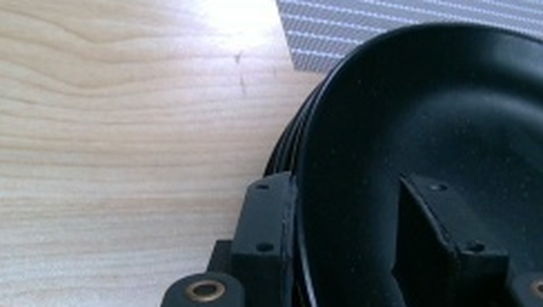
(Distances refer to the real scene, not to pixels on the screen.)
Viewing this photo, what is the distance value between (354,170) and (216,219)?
0.162ft

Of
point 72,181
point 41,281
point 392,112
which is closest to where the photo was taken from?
point 41,281

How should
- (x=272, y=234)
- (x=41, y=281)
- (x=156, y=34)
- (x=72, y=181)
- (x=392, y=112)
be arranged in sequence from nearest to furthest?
(x=272, y=234)
(x=41, y=281)
(x=72, y=181)
(x=392, y=112)
(x=156, y=34)

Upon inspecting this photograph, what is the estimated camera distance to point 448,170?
18.9cm

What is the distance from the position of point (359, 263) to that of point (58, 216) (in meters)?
0.091

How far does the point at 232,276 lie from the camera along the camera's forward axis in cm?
7.5

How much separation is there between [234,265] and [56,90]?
0.426 ft

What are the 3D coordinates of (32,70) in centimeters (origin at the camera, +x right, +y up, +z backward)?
(-8.5, 2.9, -18.0)

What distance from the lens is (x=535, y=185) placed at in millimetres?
198

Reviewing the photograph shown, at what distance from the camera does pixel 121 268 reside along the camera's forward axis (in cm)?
14.4

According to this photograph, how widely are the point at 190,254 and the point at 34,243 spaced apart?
1.74 inches

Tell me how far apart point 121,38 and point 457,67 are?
0.453 ft

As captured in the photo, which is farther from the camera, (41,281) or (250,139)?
(250,139)

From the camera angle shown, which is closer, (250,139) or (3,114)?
(3,114)

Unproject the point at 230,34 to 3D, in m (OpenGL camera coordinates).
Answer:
(-0.018, 0.053, -0.223)

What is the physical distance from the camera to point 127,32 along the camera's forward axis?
205 millimetres

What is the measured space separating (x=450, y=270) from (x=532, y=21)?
0.313 m

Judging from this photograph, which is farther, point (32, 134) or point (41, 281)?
point (32, 134)

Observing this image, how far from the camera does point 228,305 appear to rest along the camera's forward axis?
0.217 feet

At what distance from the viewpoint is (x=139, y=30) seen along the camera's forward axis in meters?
0.209

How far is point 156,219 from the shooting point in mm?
157

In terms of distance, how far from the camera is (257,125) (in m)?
0.194

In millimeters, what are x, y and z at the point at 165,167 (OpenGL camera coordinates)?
(-36, -5, -170)
